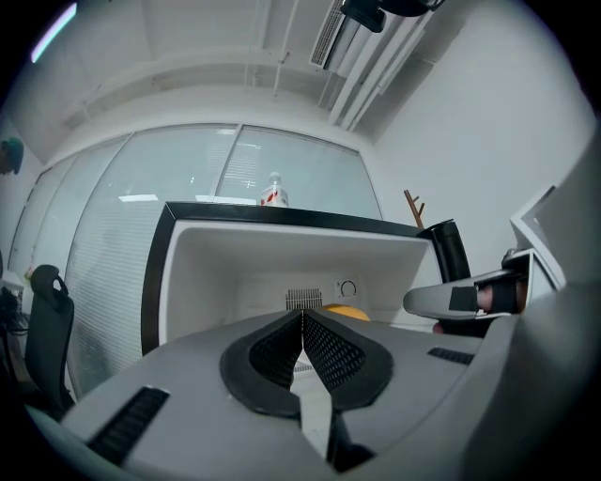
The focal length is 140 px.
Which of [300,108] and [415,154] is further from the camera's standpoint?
[300,108]

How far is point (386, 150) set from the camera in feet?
3.770

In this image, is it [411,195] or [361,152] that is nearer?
[411,195]

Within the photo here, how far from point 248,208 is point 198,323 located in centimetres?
15.2

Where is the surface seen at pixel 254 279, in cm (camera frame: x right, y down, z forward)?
(-10.5, 8.7, 29.5)

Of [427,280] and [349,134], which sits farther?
[349,134]

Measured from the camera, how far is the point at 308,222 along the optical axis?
0.146 meters

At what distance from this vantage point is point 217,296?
0.655 feet

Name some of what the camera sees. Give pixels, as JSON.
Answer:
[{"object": "food", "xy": [346, 313]}]

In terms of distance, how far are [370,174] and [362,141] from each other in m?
0.522

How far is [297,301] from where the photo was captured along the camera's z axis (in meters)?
0.304

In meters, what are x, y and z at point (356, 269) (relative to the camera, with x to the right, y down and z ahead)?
(0.133, 0.071, 0.330)

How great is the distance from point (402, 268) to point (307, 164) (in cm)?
88.5

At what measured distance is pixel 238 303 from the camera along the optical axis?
0.885 ft

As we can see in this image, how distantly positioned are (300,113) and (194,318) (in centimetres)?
170.9

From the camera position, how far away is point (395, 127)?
39.11 inches

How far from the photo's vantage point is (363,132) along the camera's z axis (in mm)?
1344

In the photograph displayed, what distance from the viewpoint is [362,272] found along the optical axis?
1.169 ft
